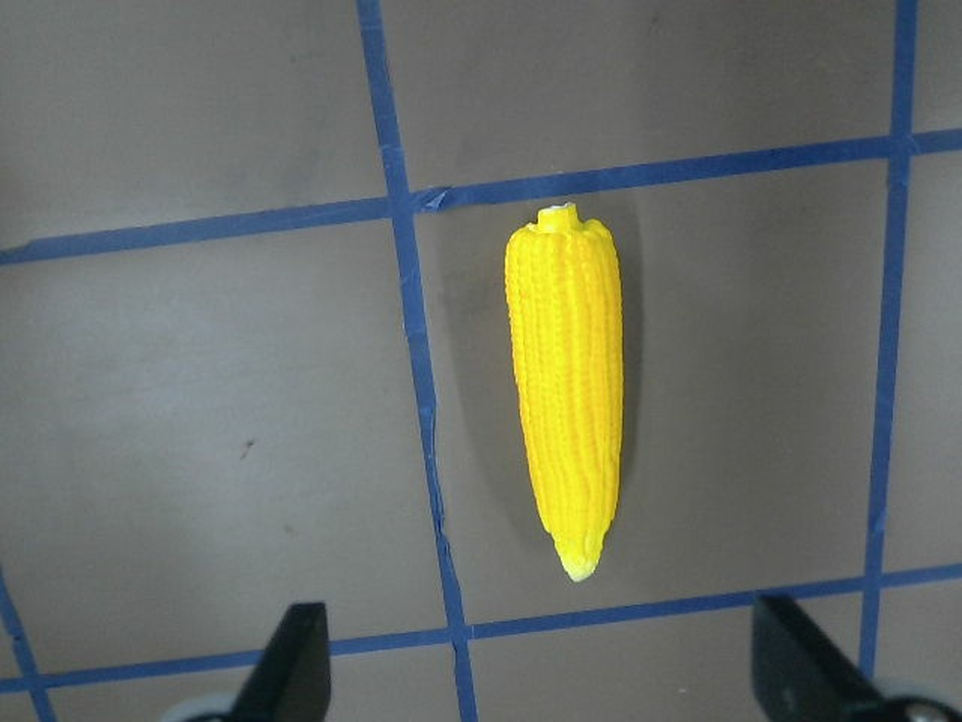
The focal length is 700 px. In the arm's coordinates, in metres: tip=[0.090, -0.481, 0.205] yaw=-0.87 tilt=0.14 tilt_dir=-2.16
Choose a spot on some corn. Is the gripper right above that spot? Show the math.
Corn: pixel (562, 286)
Spot straight below the gripper: (495, 387)
Offset right in the image ≈ 0.027 m
Offset up in the image ≈ 0.056 m
Image right, in the arm's axes = (cos(yaw), sin(yaw)) = (cos(-0.87), sin(-0.87)) = (0.645, -0.764)
Image up, in the arm's axes = (-sin(yaw), cos(yaw)) = (0.764, 0.645)
Move = offset right * image right + offset up * image up = 0.027 * (0.645, -0.764) + 0.056 * (0.764, 0.645) = (0.060, 0.015) m
Target = tip + move = (0.090, -0.481) + (0.060, 0.015) = (0.150, -0.466) m
Length of the move = sqrt(0.060^2 + 0.015^2) = 0.062 m
Lined up (within 0.02 m)? 0.062 >= 0.02, so no
